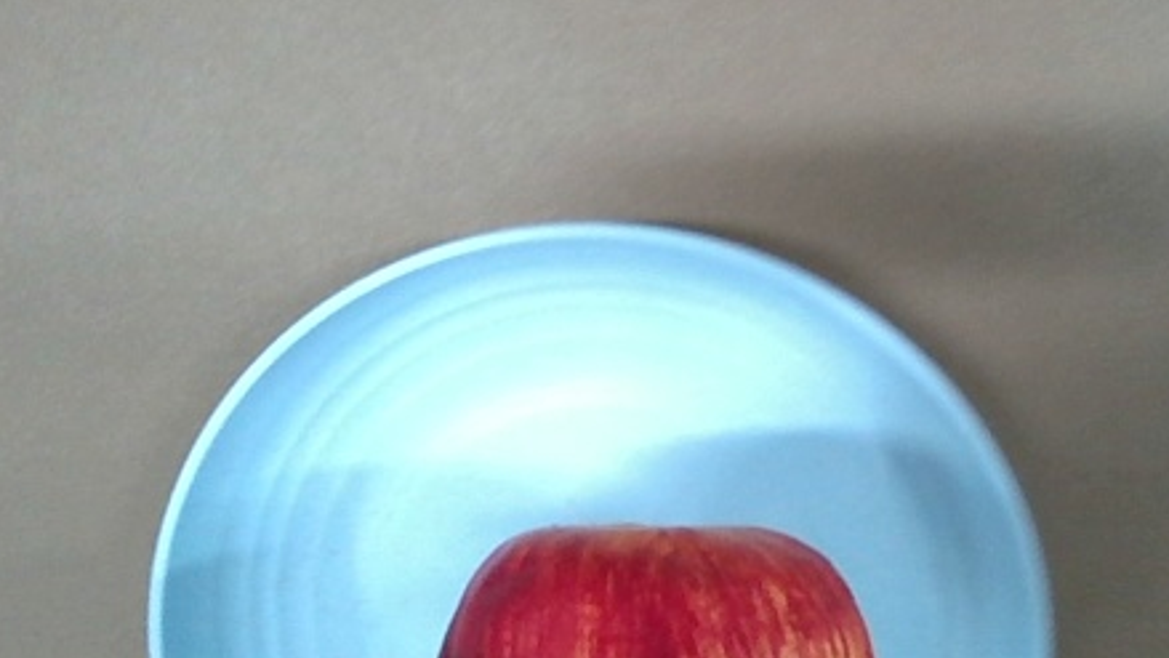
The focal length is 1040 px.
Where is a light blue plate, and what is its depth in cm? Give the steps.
Location: (517, 379)
Edges: (163, 527), (1022, 505)
Apparent size = sqrt((1022 - 163)^2 + (527 - 505)^2) = 859 px
Real size: about 18.6 cm
Distance from the camera = focal length * real size / apparent size = 1040 * 18.6 / 859 = 22.5 cm
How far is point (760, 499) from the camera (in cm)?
24.1
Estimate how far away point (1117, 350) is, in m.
0.238
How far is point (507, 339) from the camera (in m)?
0.232
